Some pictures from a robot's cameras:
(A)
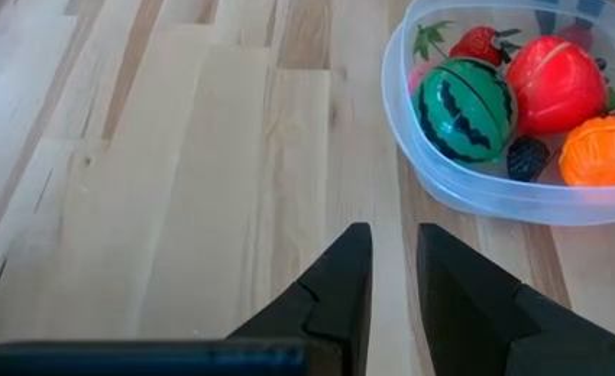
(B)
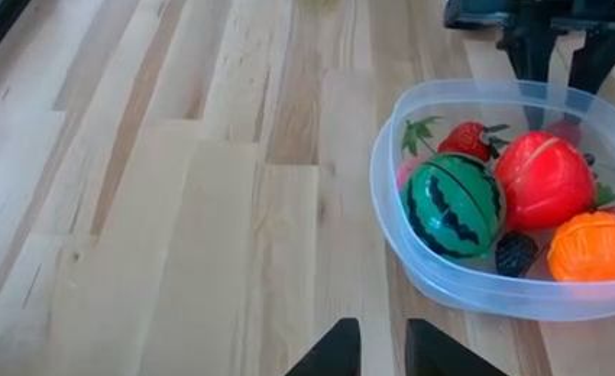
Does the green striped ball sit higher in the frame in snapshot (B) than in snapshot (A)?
no
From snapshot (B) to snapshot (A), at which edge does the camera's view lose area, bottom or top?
top
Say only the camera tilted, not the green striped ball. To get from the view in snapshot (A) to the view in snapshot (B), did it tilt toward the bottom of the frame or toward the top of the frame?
toward the top of the frame
